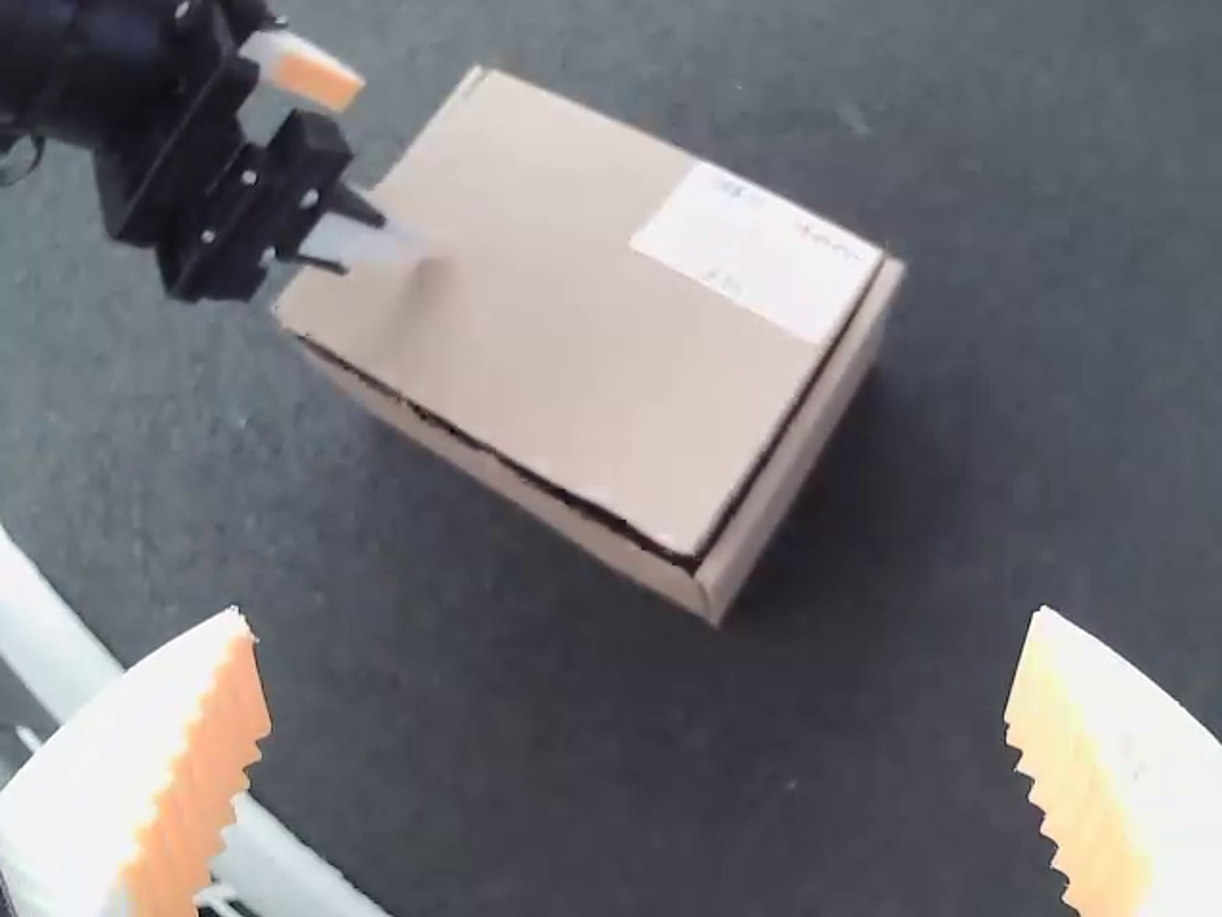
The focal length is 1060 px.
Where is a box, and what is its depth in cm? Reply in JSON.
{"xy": [634, 342], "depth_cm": 32.0}
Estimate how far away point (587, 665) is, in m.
0.395
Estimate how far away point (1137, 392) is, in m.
0.399
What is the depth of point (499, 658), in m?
0.400
